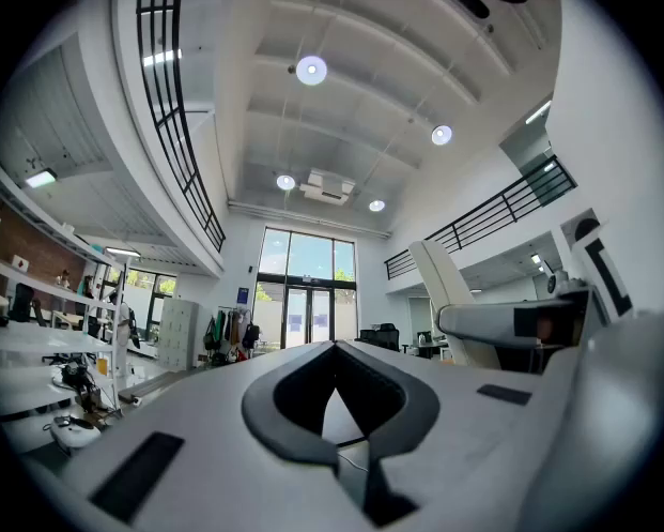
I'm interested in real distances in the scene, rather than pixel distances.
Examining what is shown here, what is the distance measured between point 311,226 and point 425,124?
5.250 m

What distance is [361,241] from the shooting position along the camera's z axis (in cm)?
694.6

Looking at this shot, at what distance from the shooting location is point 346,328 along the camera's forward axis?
5762 millimetres

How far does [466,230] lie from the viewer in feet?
11.738

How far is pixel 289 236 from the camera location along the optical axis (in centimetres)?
610.1

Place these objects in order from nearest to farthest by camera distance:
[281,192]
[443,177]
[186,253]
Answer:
[186,253]
[443,177]
[281,192]

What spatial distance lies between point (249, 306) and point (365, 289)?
4158mm

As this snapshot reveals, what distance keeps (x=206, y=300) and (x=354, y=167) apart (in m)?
6.493

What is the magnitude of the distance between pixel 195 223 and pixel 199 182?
34.67 inches

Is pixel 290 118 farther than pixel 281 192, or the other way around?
pixel 281 192

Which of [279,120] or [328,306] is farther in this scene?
[328,306]

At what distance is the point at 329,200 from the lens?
5.542 m

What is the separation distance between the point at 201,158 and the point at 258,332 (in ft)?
14.886

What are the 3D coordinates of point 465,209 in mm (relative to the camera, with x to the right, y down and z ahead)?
(3735, -1579, 3600)

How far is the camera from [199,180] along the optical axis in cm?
248.3

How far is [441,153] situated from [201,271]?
8636mm

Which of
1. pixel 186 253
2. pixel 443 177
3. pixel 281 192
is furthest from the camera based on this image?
pixel 281 192

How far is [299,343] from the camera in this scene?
502.6 cm

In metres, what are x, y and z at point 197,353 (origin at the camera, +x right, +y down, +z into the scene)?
(-3.769, 2.469, 3.448)

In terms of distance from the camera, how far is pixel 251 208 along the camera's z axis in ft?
16.860

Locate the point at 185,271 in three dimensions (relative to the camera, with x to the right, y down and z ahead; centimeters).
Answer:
(-449.6, 18.2, 399.0)

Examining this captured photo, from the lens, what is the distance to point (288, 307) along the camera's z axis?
5247 mm

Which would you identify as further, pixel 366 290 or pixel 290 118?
pixel 366 290
